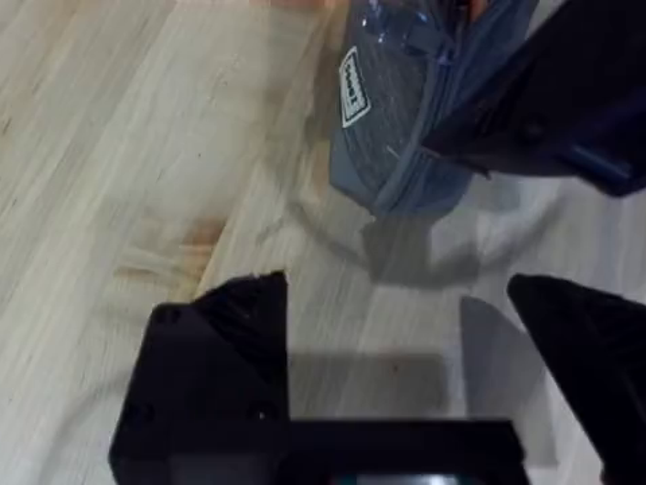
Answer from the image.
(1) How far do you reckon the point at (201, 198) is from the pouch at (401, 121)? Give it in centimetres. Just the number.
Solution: 12.0
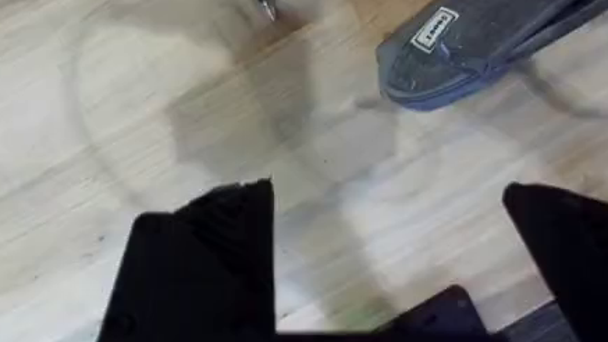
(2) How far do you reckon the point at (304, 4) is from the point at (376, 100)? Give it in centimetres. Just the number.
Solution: 10.6
